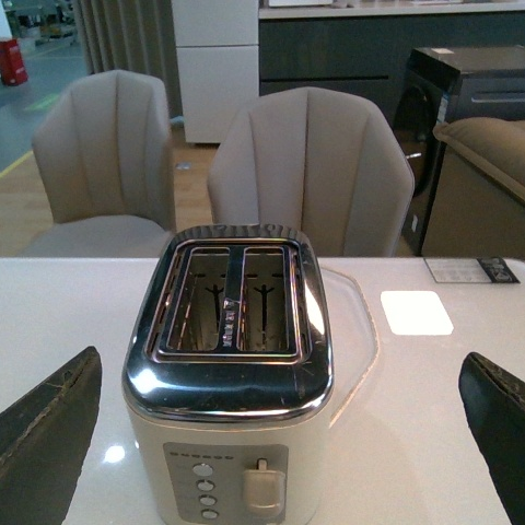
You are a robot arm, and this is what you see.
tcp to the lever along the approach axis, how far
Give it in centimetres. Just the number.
10.7

